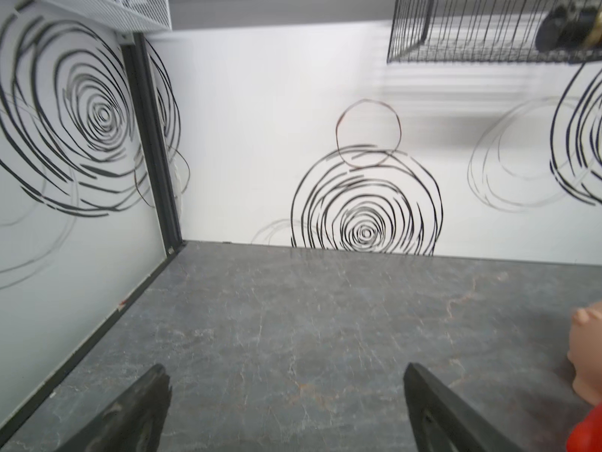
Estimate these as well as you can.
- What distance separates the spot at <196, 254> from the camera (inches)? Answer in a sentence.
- Along the camera's viewing axis, the spot at <196, 254> is 19.3 in out.
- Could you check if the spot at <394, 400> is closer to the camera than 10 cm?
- no
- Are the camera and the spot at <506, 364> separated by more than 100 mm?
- yes
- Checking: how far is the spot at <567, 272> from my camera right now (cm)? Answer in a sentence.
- The estimated depth of the spot at <567, 272> from the camera is 48.6 cm.
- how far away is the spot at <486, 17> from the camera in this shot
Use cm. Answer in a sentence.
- The distance from the camera to the spot at <486, 17> is 41.4 cm.
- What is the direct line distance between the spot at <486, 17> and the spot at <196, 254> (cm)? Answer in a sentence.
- The straight-line distance between the spot at <486, 17> and the spot at <196, 254> is 61.5 cm.
